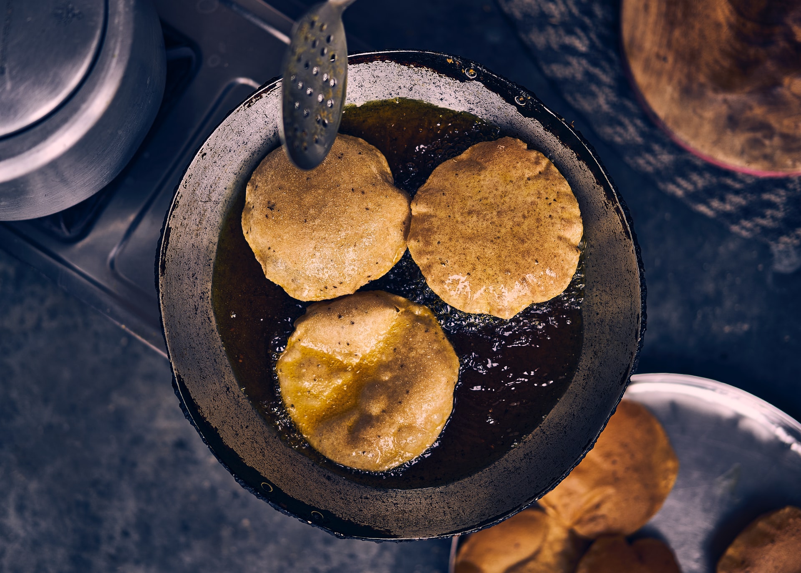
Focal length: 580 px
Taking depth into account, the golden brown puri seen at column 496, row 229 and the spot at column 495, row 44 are 190 mm apart.
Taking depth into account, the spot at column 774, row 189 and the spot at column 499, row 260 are 290 mm apart.
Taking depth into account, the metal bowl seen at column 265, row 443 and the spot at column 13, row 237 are 222 mm apart.
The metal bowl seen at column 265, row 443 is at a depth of 393 mm.
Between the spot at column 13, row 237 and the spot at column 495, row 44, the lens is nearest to the spot at column 13, row 237.
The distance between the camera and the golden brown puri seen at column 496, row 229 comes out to 368 mm.
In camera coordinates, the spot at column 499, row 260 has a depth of 367 mm.
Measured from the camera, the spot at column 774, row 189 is 489 mm away.
